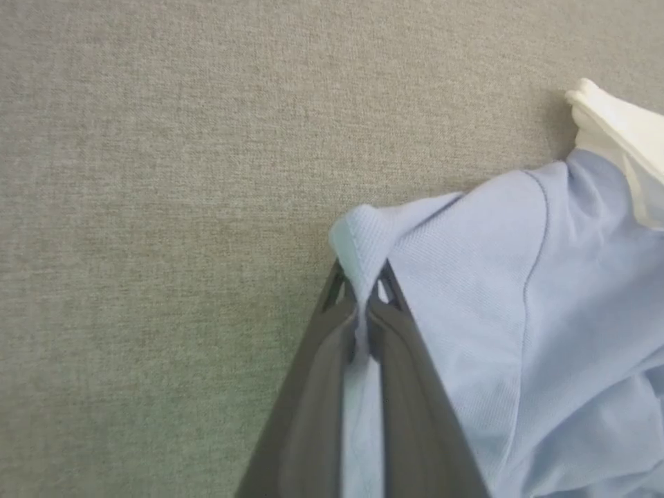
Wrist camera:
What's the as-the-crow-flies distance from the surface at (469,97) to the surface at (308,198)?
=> 10.6 cm or so.
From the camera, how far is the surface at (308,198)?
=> Somewhere near 14.0 cm.
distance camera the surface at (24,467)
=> I'd estimate 10.7 cm.
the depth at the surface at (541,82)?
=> It's 19.2 cm away.
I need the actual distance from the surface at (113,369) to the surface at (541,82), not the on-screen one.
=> Straight line: 25.2 cm.
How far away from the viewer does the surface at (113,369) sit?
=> 11.5 cm, roughly.
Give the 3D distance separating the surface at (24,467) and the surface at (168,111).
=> About 12.8 cm apart.
